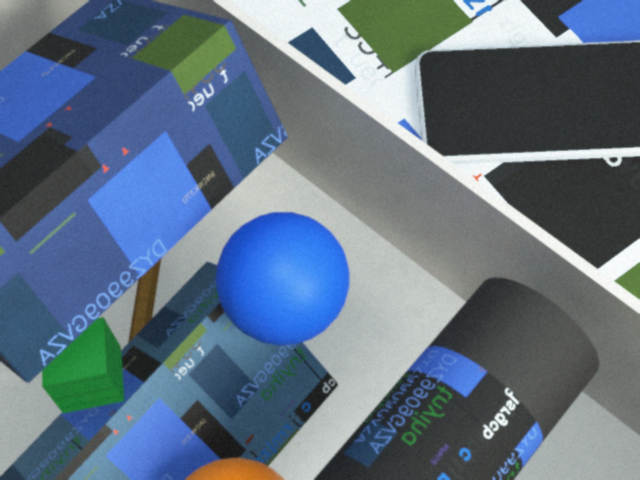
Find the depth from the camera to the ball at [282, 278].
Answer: 0.409 m
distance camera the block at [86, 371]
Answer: 0.419 m
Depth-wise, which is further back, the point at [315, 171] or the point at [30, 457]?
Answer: The point at [315, 171]
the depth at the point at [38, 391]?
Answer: 0.524 m
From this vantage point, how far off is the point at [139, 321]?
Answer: 0.528 m
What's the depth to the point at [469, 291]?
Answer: 0.526 m
